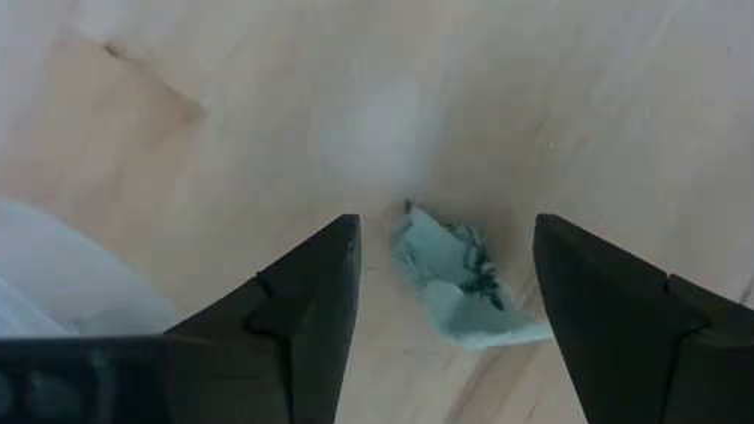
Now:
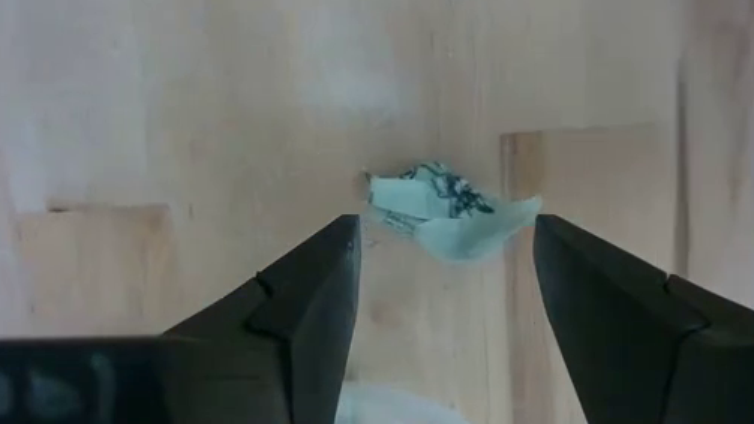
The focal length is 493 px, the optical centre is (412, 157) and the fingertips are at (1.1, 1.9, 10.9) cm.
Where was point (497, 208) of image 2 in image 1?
[507, 308]
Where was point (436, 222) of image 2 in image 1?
[447, 287]
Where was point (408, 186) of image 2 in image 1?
[443, 237]
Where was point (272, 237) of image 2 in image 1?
[277, 207]
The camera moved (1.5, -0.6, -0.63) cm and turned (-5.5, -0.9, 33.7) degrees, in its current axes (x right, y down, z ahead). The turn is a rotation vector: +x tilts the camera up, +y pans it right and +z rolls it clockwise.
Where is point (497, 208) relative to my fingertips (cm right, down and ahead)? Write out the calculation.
Match in image 1: (507, 308)
Lens distortion: small
Corrected for the turn = (507, 308) rotated by (5.5, 0.9, -33.7) degrees = (566, 182)
Disparity in x = 566 - 497 = 69 px
Pixels from centre = 566 - 412 = 154 px
Depth = (focal length × move right - pixels from centre × move ahead) / disparity = (493 × 1.5 - 154 × (-0.63)) / 69 = (739.5 - (-97.02)) / 69 = 836.52 / 69 = 12.1 cm
Right of the camera = (x - centre x) × depth / focal length = (497 - 412) × 12.1 / 493 = 2.1 cm
Down from the camera = (y - centre y) × depth / focal length = (208 - 157) × 12.1 / 493 = 1.3 cm
From the fingertips = (right, down, depth) - fingertips = (2.1, 1.3, 12.1) - (1.1, 1.9, 10.9) = (1.0, -0.6, 1.2) cm
Between the fingers? maybe
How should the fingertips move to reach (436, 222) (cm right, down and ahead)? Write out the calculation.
Match in image 1: (447, 287)
Lens distortion: small
Corrected for the turn = (447, 287) rotated by (5.5, 0.9, -33.7) degrees = (506, 198)
Disparity in x = 506 - 436 = 70 px
Pixels from centre = 506 - 412 = 94 px
Depth = (focal length × move right - pixels from centre × move ahead) / disparity = (493 × 1.5 - 94 × (-0.63)) / 70 = (739.5 - (-59.22)) / 70 = 798.72 / 70 = 11.4 cm
Right of the camera = (x - centre x) × depth / focal length = (436 - 412) × 11.4 / 493 = 0.6 cm
Down from the camera = (y - centre y) × depth / focal length = (222 - 157) × 11.4 / 493 = 1.5 cm
From the fingertips = (right, down, depth) - fingertips = (0.6, 1.5, 11.4) - (1.1, 1.9, 10.9) = (-0.5, -0.4, 0.5) cm
Between the fingers? maybe
